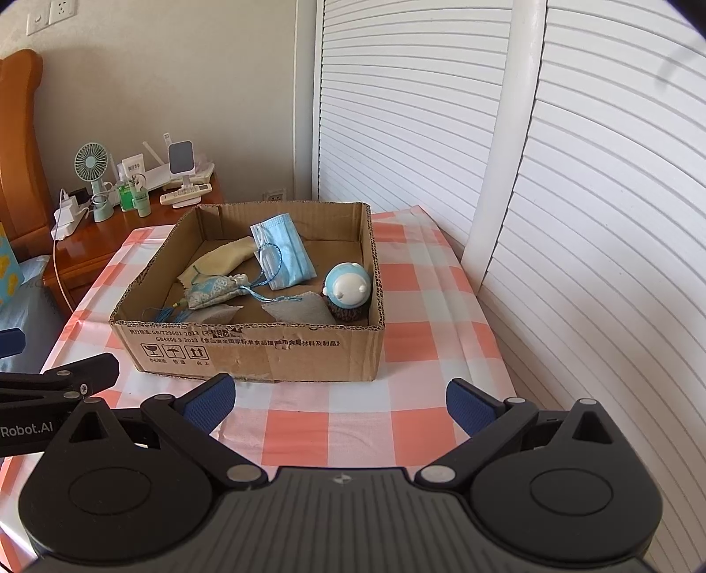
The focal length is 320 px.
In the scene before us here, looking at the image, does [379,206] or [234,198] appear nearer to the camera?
[379,206]

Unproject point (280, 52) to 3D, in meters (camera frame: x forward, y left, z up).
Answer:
(0.779, 0.185, 0.768)

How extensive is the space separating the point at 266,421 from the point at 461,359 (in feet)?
0.674

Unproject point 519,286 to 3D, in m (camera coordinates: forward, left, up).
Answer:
(0.388, -0.234, 0.022)

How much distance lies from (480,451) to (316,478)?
1.41 inches

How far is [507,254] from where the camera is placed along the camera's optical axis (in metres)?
0.394

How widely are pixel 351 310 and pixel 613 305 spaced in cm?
28.7

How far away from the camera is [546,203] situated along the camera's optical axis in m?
0.313

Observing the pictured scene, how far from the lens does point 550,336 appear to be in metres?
0.354

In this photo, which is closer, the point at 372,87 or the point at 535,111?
the point at 535,111

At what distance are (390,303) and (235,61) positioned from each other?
0.883 meters

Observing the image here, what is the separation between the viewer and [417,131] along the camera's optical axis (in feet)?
1.764

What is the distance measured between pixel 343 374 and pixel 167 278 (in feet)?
0.809

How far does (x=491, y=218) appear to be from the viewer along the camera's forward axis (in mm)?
399

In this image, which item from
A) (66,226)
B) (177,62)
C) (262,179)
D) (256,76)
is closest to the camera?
(66,226)

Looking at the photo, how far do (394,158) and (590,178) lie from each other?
0.450 metres

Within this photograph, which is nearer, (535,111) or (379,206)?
(535,111)

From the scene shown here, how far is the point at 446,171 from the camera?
506 mm

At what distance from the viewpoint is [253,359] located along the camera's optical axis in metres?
0.280

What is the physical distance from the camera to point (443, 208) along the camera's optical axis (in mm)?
543

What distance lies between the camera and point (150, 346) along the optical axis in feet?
0.882

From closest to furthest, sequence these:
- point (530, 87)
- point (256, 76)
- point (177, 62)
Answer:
1. point (530, 87)
2. point (177, 62)
3. point (256, 76)

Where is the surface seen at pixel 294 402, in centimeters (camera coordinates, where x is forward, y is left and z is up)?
(29.5, 4.4, -9.3)
